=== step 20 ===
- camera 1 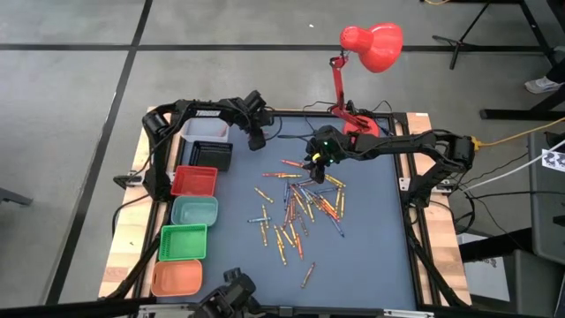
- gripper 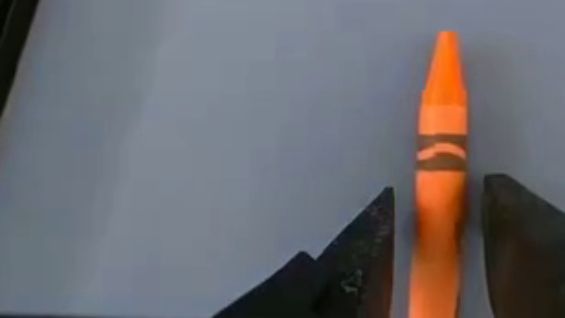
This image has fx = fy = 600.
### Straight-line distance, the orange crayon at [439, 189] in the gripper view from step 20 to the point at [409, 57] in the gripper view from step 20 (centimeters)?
2.4 cm.

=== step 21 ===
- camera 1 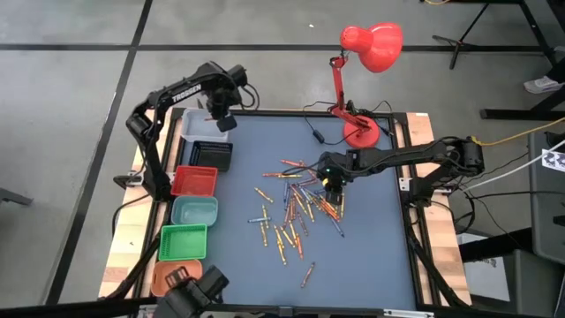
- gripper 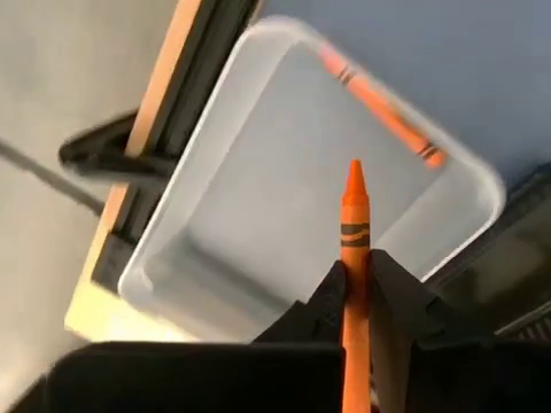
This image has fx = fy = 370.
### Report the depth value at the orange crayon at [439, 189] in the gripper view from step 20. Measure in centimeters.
9.8 cm.

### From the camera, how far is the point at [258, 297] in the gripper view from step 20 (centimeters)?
6.5 cm.

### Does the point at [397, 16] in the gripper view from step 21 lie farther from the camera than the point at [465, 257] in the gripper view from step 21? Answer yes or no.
No.

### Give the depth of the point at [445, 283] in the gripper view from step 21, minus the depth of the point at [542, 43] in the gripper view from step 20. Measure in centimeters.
13.6 cm.

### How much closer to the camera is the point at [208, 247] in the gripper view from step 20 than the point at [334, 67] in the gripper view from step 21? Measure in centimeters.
8.2 cm.

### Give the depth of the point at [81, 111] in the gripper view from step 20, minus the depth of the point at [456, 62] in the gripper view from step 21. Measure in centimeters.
-5.9 cm.

